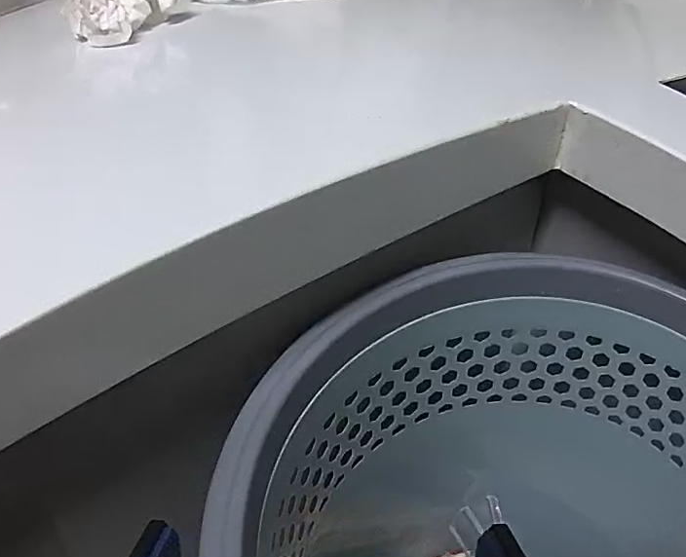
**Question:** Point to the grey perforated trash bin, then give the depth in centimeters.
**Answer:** (290, 413), 21 cm

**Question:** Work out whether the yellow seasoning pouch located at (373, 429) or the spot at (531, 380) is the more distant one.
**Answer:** I can't find the yellow seasoning pouch in this picture.

